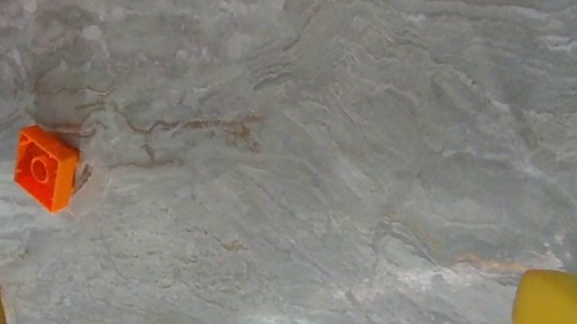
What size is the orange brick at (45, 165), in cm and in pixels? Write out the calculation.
Actual size ≈ 3.5 cm
Edges: (39, 202), (51, 133)
Apparent size = sqrt((51 - 39)^2 + (202 - 133)^2) = 70 px
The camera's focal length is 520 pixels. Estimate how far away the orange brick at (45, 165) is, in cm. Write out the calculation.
Depth = focal length * actual size / apparent size = 520 * 3.5 / 70 = 26.0 cm
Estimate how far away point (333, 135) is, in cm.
17.5
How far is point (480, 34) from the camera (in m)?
0.144
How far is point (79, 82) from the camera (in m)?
0.241
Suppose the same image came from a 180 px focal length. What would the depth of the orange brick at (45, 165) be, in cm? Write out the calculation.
Depth = focal length * actual size / apparent size = 180 * 3.5 / 70 = 9.0 cm
